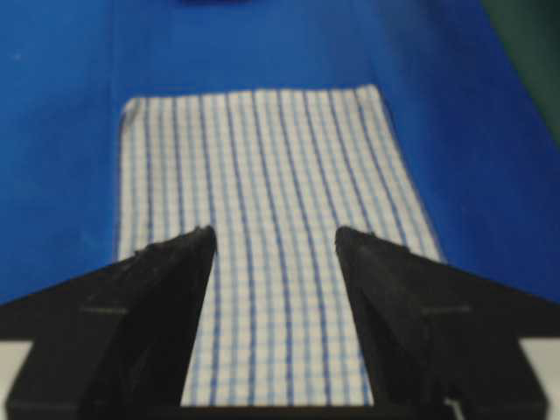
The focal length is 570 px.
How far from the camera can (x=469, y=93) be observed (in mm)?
595

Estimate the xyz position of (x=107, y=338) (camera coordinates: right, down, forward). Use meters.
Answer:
(-0.024, 0.017, 0.080)

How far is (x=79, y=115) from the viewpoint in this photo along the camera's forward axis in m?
0.543

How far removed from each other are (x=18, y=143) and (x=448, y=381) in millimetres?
516

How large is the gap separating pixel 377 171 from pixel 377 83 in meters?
0.124

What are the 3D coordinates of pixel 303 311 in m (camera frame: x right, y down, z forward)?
(0.020, 0.071, 0.432)

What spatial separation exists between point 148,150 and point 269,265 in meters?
0.165

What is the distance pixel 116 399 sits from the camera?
0.269 feet

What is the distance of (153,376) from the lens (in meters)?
0.118

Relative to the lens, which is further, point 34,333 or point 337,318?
point 337,318

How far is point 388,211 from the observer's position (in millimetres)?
495

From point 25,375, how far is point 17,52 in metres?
0.599

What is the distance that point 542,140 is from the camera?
558 mm

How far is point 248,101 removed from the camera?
567 mm

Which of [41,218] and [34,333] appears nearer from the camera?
[34,333]

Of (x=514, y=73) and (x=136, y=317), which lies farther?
(x=514, y=73)

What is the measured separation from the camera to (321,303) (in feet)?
1.435

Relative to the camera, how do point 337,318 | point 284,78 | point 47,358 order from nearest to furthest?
point 47,358
point 337,318
point 284,78

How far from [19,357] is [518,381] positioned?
0.069 m

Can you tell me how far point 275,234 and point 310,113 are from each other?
152 millimetres

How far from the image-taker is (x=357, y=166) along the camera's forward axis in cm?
52.3

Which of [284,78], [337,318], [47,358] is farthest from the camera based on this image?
[284,78]

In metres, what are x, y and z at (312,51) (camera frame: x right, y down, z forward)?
(0.040, -0.183, 0.622)
